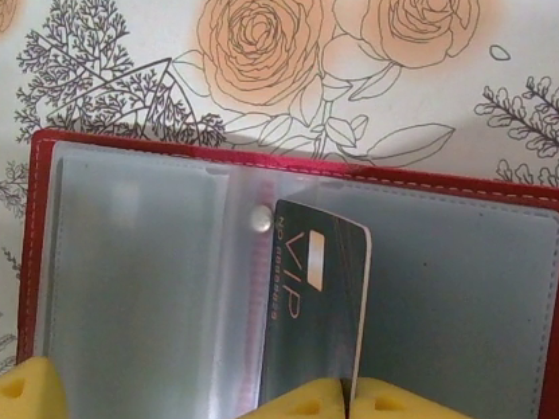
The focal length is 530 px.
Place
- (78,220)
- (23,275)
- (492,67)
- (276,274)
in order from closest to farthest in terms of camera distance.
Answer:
(492,67) < (276,274) < (78,220) < (23,275)

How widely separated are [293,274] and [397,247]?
0.024 metres

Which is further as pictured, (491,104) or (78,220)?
(78,220)

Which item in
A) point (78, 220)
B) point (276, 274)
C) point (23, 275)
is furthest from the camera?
point (23, 275)

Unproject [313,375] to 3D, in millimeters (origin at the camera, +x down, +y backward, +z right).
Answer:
(34, -108, 7)

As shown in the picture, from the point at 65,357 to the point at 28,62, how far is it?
93 mm

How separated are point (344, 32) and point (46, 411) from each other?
10.4 cm

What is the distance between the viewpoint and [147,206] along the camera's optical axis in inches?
5.57

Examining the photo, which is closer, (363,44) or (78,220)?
(363,44)

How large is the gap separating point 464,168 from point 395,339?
4.1 centimetres

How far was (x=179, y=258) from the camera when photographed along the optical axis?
138 mm

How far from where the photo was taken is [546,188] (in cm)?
10.1

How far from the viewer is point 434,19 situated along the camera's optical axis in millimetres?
113

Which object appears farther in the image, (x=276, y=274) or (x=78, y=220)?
(x=78, y=220)

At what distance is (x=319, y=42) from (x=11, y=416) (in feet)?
0.334

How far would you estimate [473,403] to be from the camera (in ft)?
0.354

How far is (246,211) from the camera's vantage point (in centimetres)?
13.2

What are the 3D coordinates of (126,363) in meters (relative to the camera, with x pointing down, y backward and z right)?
(0.042, -0.148, -0.041)

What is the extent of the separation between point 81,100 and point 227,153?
0.057 meters

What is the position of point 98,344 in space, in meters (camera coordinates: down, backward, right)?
(0.038, -0.153, -0.050)

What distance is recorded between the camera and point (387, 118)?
0.118m

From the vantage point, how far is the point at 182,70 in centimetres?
14.6

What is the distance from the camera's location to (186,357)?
139 mm
